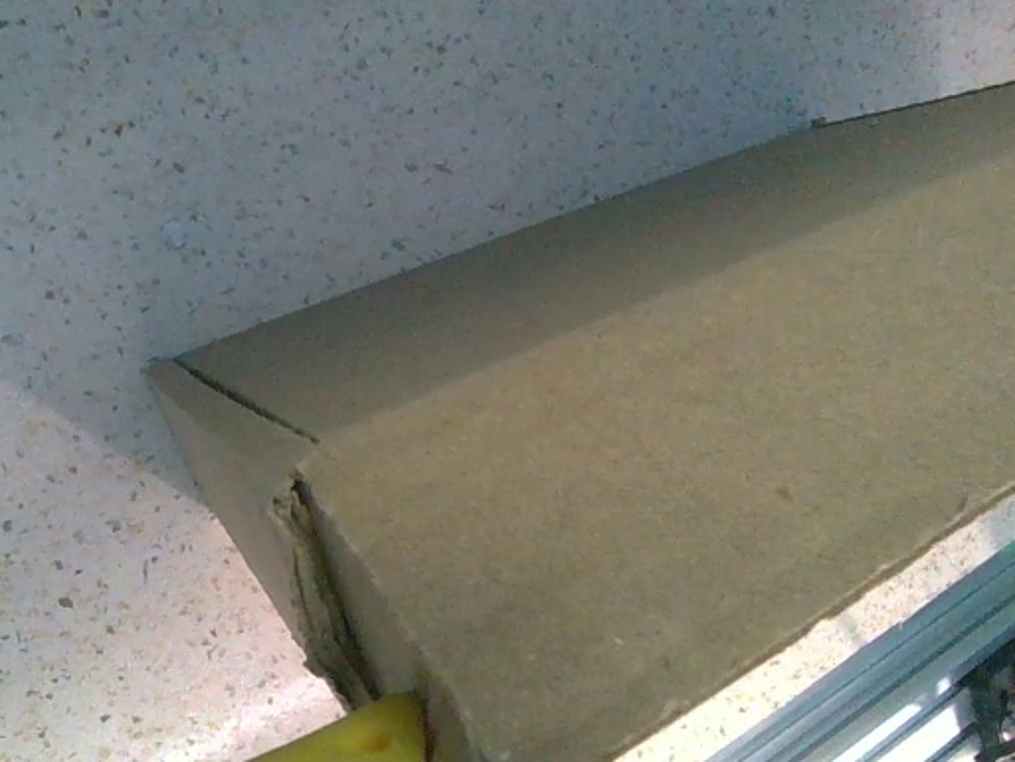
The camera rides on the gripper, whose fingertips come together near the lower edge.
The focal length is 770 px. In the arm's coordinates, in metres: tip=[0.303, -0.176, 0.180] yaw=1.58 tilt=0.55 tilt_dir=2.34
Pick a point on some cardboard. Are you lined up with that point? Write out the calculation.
Cardboard: pixel (551, 476)
Spot straight below the gripper: (363, 674)
Gap right in the image ≈ 0.018 m
Gap up in the image ≈ 0.032 m
Image right, in the arm's axes = (cos(yaw), sin(yaw)) = (cos(1.58), sin(1.58)) = (-0.009, 1.000)
Image up, in the arm's axes = (-sin(yaw), cos(yaw)) = (-1.000, -0.009)
Move = gap right × image right + gap up × image up = 0.018 × (-0.009, 1.000) + 0.032 × (-1.000, -0.009) = (-0.032, 0.018) m
Target = tip + move = (0.303, -0.176) + (-0.032, 0.018) = (0.271, -0.158) m
Length of the move = √((-0.032)² + 0.018²) = 0.037 m
Lined up (within 0.02 m)? 0.037 ≥ 0.02, so no
